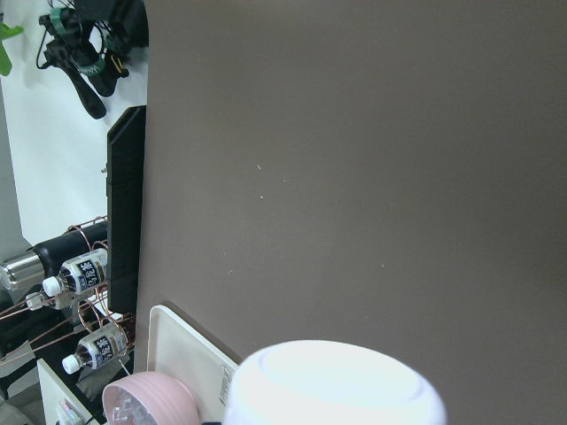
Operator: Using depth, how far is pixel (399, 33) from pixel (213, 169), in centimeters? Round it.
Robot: Looks like 27 cm.
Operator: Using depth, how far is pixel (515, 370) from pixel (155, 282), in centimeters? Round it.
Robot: Looks like 53 cm.
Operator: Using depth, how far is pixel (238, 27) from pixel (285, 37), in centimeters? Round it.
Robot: Looks like 7 cm.
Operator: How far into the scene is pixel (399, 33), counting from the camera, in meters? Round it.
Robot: Around 0.33 m.
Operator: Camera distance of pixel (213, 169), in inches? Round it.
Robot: 20 in, roughly.
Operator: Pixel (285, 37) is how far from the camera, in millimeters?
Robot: I'd say 403 mm.
